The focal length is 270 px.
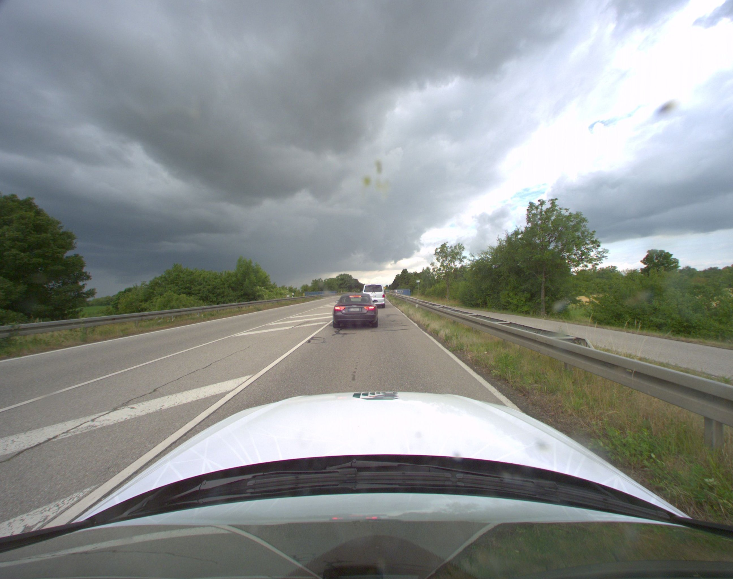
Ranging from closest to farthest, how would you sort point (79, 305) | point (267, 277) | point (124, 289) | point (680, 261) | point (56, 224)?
1. point (56, 224)
2. point (79, 305)
3. point (267, 277)
4. point (124, 289)
5. point (680, 261)

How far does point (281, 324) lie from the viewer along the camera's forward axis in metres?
12.7

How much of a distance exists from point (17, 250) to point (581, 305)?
97.0ft

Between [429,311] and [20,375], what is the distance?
13.2 metres

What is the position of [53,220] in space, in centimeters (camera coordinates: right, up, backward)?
(-2023, 422, -1746)

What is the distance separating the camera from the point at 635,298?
10143 mm

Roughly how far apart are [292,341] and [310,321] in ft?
18.5

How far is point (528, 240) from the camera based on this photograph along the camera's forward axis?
527 inches

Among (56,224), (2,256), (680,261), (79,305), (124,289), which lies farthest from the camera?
(680,261)

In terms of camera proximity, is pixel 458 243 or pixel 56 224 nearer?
pixel 56 224

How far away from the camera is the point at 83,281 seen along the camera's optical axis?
1880 cm

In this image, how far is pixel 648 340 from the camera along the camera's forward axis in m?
7.38

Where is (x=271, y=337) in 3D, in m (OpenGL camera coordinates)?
(-3.29, -1.61, -8.96)

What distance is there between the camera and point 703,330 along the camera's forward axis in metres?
7.74

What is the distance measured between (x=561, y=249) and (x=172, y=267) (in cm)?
3132

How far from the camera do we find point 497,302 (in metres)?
18.3

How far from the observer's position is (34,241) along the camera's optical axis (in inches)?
599

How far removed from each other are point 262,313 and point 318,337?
1188 centimetres

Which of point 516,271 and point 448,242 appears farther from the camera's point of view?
point 448,242

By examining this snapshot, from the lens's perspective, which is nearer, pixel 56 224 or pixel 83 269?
pixel 56 224

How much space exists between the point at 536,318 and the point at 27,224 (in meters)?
27.4

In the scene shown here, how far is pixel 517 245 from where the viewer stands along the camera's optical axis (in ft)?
51.2

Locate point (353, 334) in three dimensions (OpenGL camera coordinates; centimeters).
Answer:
(-60, -157, -929)
